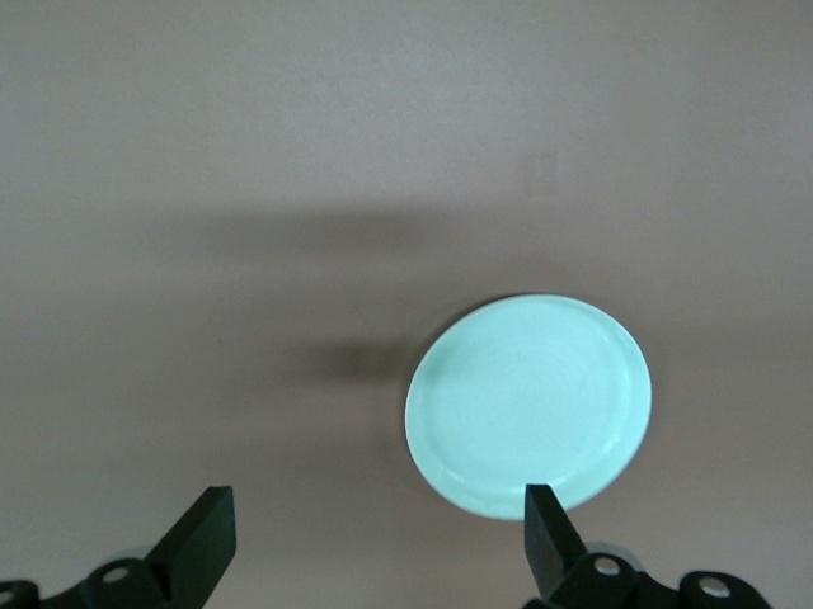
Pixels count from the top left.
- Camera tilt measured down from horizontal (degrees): 72
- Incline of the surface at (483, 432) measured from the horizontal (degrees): 2
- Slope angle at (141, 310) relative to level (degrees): 0
